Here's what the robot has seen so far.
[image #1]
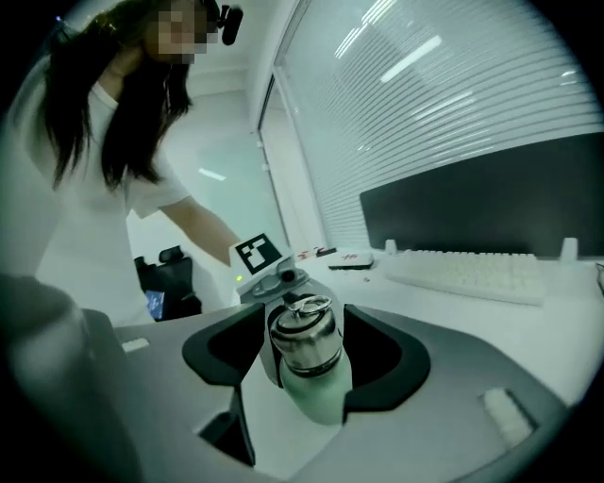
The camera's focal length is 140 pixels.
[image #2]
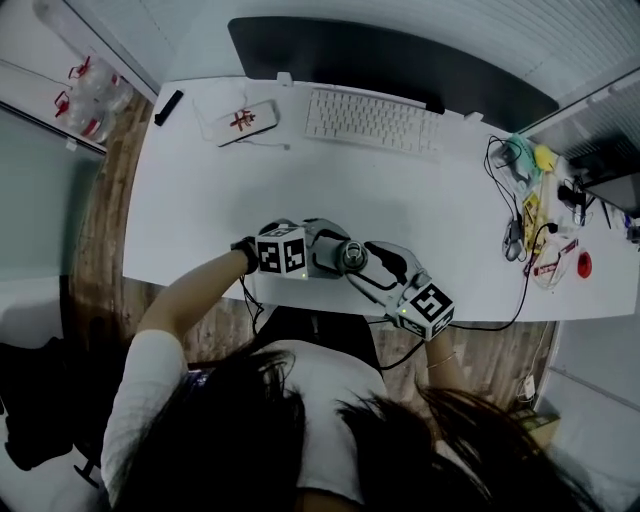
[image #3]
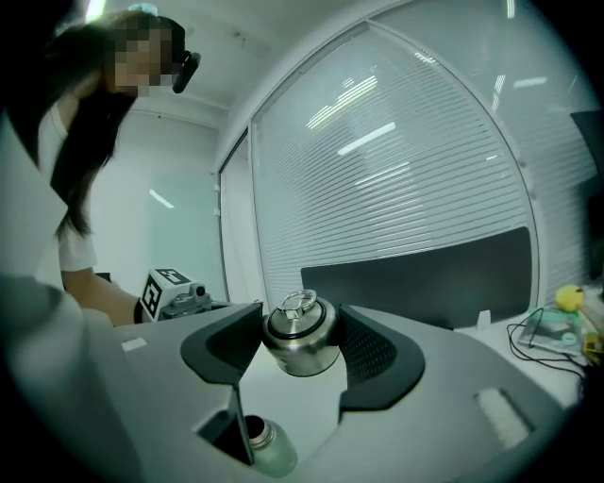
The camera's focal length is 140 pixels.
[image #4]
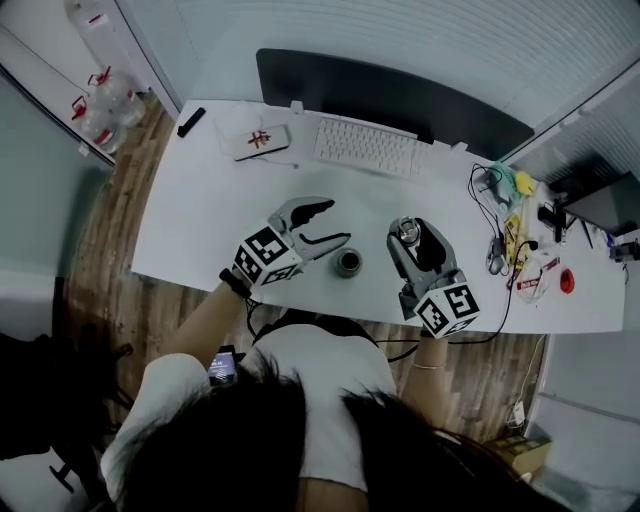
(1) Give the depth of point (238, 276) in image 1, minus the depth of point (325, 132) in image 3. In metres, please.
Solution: -0.39 meters
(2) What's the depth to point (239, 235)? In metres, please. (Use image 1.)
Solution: 1.58 meters
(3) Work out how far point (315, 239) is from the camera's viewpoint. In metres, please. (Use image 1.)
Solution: 2.06 meters
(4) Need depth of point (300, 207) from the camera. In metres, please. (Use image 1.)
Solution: 2.00 meters
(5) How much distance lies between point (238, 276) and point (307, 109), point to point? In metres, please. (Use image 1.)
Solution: 0.93 meters
